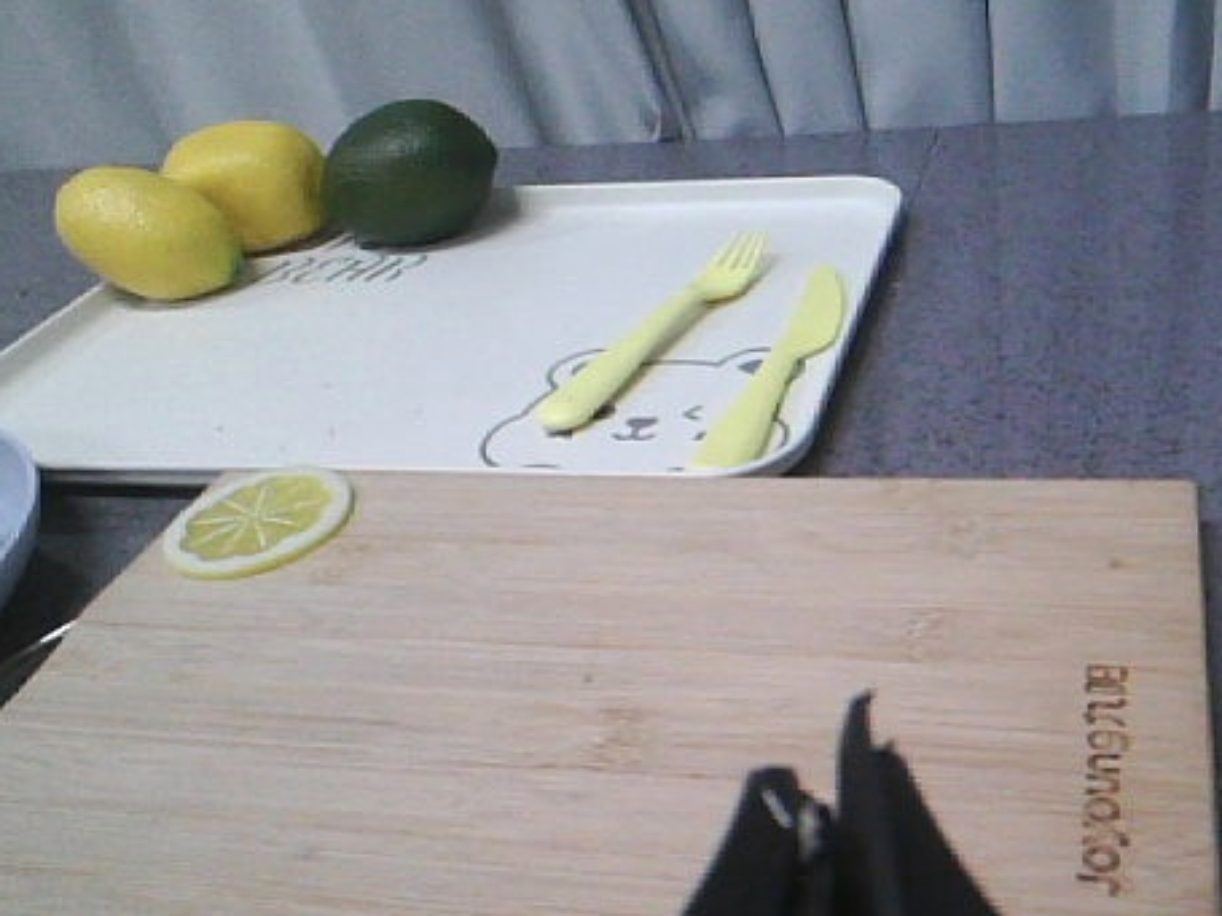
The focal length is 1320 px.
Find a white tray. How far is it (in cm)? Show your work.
Pixel: (350, 358)
Opposite edges: (24, 337), (854, 324)
Size in pixels = √((854 − 24)² + (337 − 324)²) = 830 px
Actual size ≈ 37.3 cm
Depth = focal length × actual size / size in pixels = 1320 × 37.3 / 830 = 59.3 cm
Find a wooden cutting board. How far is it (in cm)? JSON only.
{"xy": [326, 839], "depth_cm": 31.4}
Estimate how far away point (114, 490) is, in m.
0.498
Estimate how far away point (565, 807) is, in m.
0.312
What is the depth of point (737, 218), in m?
0.643
